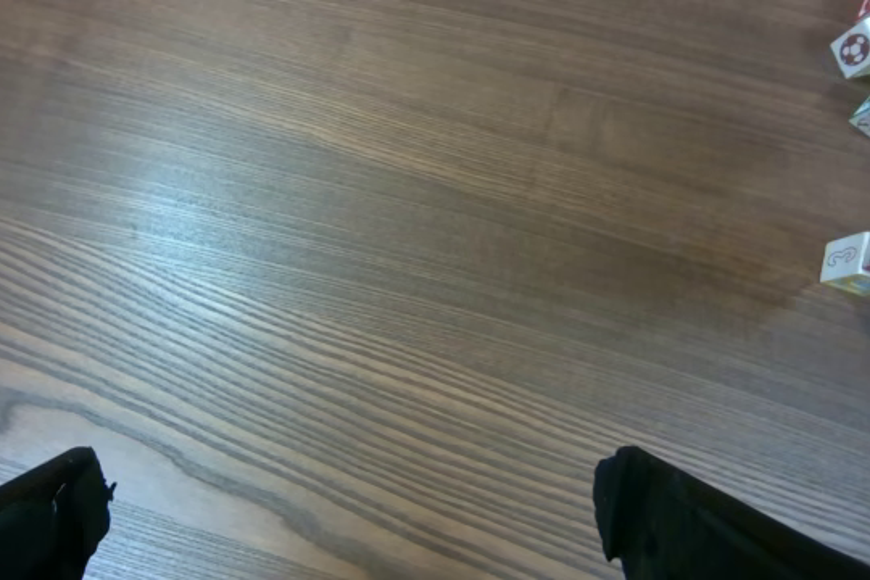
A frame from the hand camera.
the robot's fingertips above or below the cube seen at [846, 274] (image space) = below
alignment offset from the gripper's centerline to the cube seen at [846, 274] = right 13 inches; down 3 inches
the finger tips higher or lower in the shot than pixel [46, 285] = lower
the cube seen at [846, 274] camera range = 14 inches
